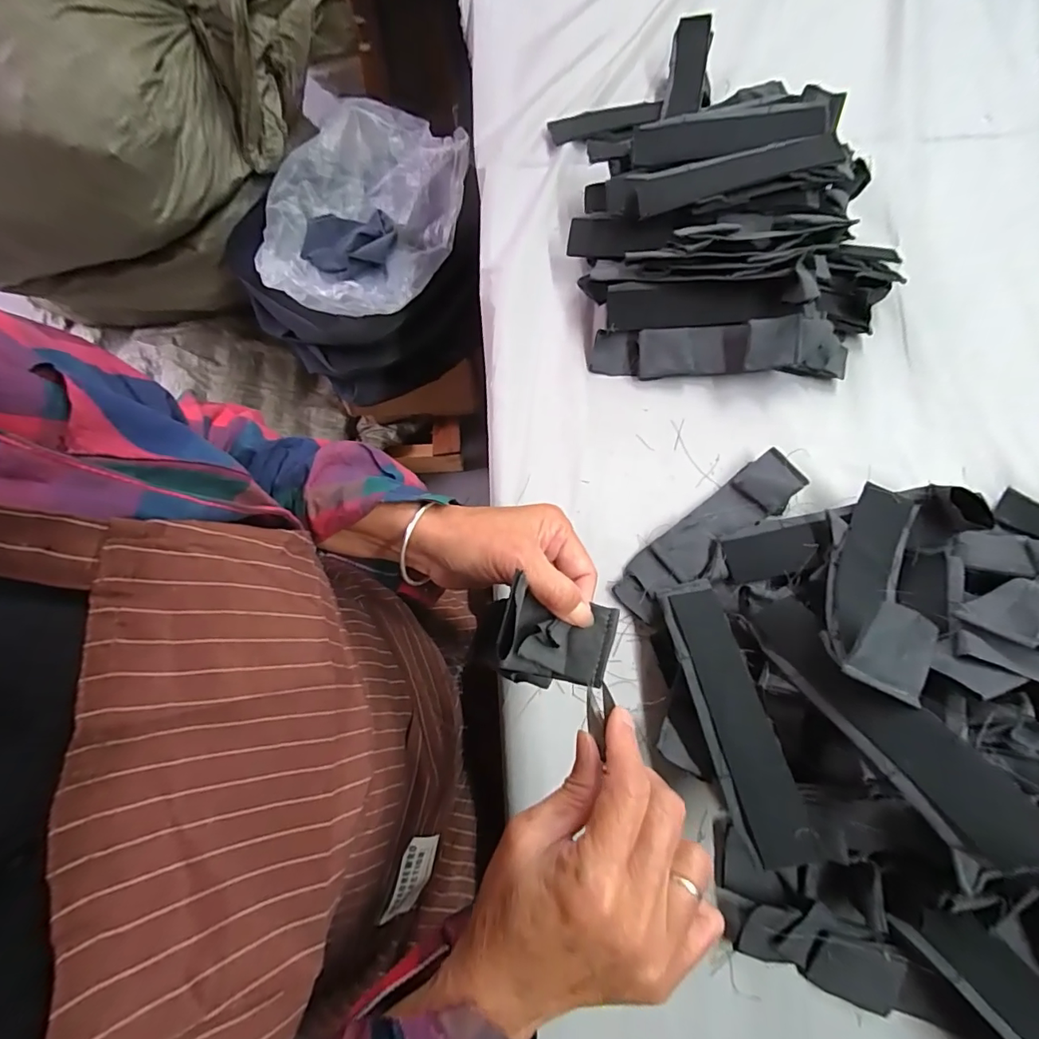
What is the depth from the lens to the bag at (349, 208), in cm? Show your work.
Edge pixels: (396, 108), (328, 314)
True size across the line of sight ≈ 38.6 cm
Apparent size = √((396 − 328)² + (314 − 108)²) = 217 px
Focal length ≈ 490 px
Depth = focal length × true size / apparent size = 490 × 38.6 / 217 = 87.2 cm
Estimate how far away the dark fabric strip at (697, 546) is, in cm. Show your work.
Edge pixels: (622, 607), (791, 463)
True size across the line of sight ≈ 19.6 cm
Apparent size = √((791 − 622)² + (607 − 463)²) = 222 px
Depth = focal length × true size / apparent size = 490 × 19.6 / 222 = 43.3 cm
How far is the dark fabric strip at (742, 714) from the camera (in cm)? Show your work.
Edge pixels: (680, 588), (790, 867)
True size across the line of sight ≈ 21.8 cm
Apparent size = √((790 − 680)² + (867 − 588)²) = 300 px
Depth = focal length × true size / apparent size = 490 × 21.8 / 300 = 35.6 cm
